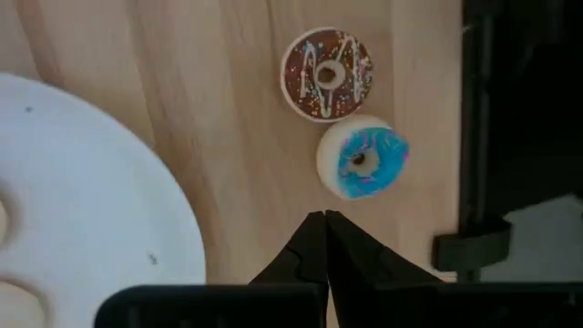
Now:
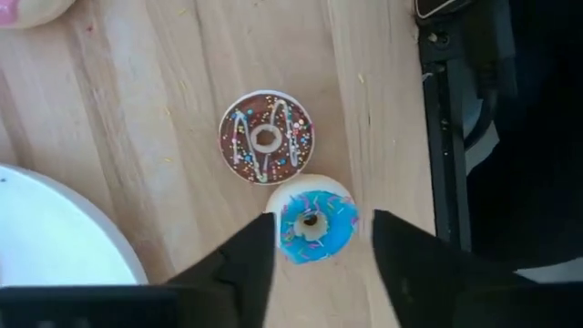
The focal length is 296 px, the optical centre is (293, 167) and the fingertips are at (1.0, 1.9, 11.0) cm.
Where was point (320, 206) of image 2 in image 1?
[377, 141]
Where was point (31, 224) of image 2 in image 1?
[70, 159]
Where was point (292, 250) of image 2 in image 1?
[348, 184]
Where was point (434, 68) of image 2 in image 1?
[472, 23]
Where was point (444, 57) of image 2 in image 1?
[483, 11]
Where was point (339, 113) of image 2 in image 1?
[389, 55]
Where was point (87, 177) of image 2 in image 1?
[129, 110]
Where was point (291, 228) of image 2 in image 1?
[347, 164]
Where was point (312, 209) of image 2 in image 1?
[368, 145]
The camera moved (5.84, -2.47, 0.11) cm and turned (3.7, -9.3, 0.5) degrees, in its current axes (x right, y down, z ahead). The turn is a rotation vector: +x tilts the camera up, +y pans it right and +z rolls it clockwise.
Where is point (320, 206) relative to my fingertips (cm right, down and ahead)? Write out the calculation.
Match in image 1: (377, 141)
Lens distortion: small
Corrected for the turn = (377, 141) rotated by (-3.7, 9.3, -0.5) degrees = (431, 158)
Disparity in x = 431 - 320 = 111 px
Pixels from centre = 431 - 293 = 138 px
Depth = (focal length * move right - pixels from centre * move ahead) / disparity = (296 * 5.84 - 138 * 0.11) / 111 = (1728.64 - 15.18) / 111 = 1713.46 / 111 = 15.4 cm
Right of the camera = (x - centre x) * depth / focal length = (320 - 293) * 15.4 / 296 = 1.4 cm
Down from the camera = (y - centre y) * depth / focal length = (206 - 167) * 15.4 / 296 = 2.0 cm
From the fingertips = (right, down, depth) - fingertips = (1.4, 2.0, 15.4) - (1.0, 1.9, 11.0) = (0.4, 0.1, 4.4) cm
Between the fingers? no
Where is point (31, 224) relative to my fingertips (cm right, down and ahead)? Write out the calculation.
Match in image 1: (70, 159)
Lens distortion: small
Corrected for the turn = (70, 159) rotated by (-3.7, 9.3, -0.5) degrees = (138, 180)
Disparity in x = 138 - 31 = 107 px
Pixels from centre = 138 - 293 = -155 px
Depth = (focal length * move right - pixels from centre * move ahead) / disparity = (296 * 5.84 - (-155) * 0.11) / 107 = (1728.64 - (-17.05)) / 107 = 1745.69 / 107 = 16.3 cm
Right of the camera ≈ -14.6 cm
Down from the camera ≈ 3.2 cm
From the fingertips = (right, down, depth) - fingertips = (-14.6, 3.2, 16.3) - (1.0, 1.9, 11.0) = (-15.6, 1.3, 5.3) cm
Between the fingers? no
